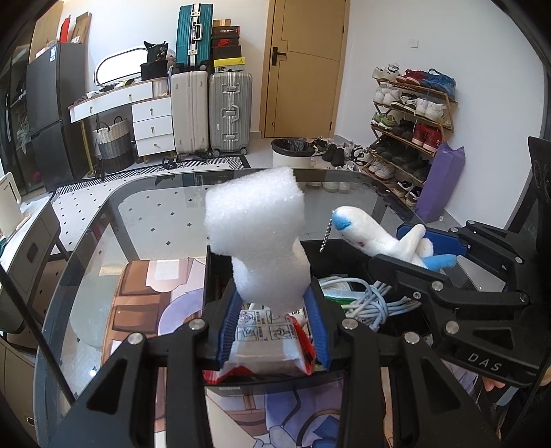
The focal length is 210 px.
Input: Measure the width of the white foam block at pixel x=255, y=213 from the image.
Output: 35 mm wide.
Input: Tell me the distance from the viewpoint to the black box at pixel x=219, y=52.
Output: Looks like 1225 mm.
